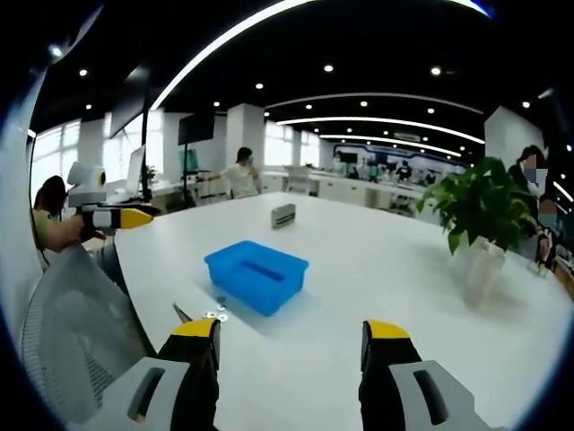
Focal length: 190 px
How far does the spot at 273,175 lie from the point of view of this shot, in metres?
3.330 m

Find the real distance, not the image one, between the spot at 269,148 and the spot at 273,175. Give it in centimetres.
229.4 cm

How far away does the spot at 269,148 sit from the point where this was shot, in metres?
5.142 m

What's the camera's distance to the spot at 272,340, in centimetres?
23.2 cm

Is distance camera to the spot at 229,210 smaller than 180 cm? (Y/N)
Y

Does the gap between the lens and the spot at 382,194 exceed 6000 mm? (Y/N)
N

